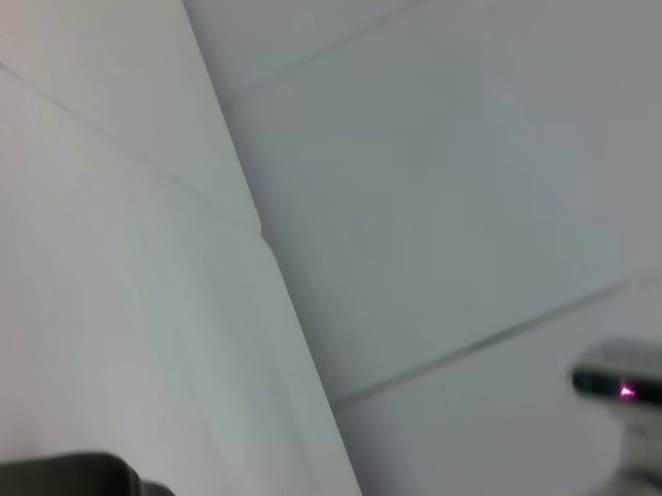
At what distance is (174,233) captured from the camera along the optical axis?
71.1 centimetres

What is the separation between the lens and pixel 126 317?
1.826 ft

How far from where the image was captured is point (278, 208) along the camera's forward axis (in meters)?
1.024

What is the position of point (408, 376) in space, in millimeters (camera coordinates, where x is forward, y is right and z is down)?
(944, 85, 141)

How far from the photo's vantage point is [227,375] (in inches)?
26.81

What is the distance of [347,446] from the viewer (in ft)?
3.123

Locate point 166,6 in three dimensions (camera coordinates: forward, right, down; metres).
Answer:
(1.016, -0.191, -0.279)

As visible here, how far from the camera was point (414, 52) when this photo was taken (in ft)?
3.310

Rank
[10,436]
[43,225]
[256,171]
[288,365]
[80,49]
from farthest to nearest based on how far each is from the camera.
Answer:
[256,171] > [288,365] > [80,49] > [43,225] > [10,436]

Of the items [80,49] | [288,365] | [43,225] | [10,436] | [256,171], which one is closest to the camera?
[10,436]

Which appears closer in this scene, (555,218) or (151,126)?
(151,126)

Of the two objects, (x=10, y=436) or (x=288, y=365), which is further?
(x=288, y=365)

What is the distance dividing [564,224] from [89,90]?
1.670ft

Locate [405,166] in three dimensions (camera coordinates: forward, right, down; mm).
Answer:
(989, 84, -92)

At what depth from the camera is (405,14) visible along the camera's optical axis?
1019 mm

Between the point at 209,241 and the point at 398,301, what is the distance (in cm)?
26.4

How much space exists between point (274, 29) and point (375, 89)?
0.154 meters

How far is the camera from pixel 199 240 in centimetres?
76.3

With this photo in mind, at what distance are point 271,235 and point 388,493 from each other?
0.322 meters

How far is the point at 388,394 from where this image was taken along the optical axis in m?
0.948

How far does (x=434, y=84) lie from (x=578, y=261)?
25.5 centimetres

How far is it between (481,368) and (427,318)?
0.258ft

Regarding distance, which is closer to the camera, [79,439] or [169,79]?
[79,439]
